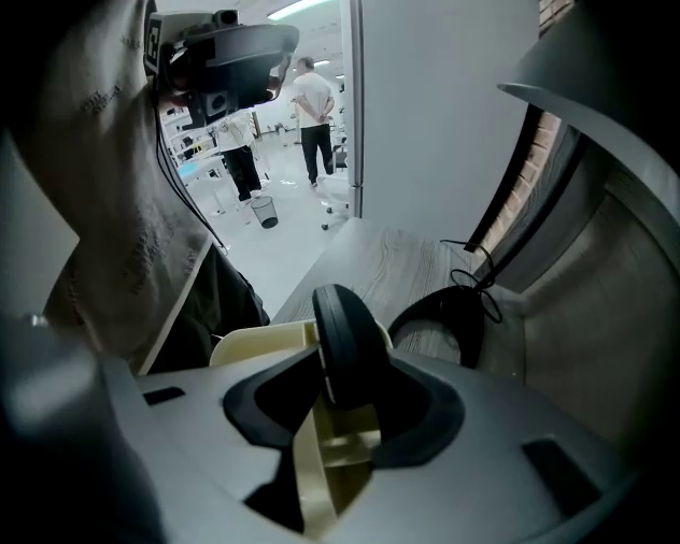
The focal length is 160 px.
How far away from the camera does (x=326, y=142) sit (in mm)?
1600

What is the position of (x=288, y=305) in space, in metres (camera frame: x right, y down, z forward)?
(-0.090, 0.059, 0.275)

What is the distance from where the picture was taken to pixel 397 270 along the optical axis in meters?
0.304

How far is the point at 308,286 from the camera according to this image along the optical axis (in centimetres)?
29.6

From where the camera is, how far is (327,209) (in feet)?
5.128

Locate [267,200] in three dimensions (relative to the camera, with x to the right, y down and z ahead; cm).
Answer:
(-67.5, -65.8, 135.8)

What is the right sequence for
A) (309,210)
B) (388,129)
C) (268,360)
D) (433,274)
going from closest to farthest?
(268,360)
(433,274)
(388,129)
(309,210)

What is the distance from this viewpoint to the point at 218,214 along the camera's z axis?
1760 mm

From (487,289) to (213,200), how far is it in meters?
2.988

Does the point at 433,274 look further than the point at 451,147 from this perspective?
No

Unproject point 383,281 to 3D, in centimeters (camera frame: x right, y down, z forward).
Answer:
(8.0, 1.7, 29.2)

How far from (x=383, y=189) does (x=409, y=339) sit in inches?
22.30

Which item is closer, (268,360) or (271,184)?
(268,360)

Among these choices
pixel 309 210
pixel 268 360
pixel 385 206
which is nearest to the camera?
pixel 268 360

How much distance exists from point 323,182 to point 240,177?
1248mm

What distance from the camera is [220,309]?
0.299 metres

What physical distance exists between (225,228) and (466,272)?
2.064 meters

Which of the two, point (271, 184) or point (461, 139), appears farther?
point (271, 184)

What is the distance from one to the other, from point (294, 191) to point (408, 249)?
197.7 cm

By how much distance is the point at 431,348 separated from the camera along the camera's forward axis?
214 mm

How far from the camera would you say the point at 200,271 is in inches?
9.30

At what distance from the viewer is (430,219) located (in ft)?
1.912

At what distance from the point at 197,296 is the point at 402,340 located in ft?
1.156
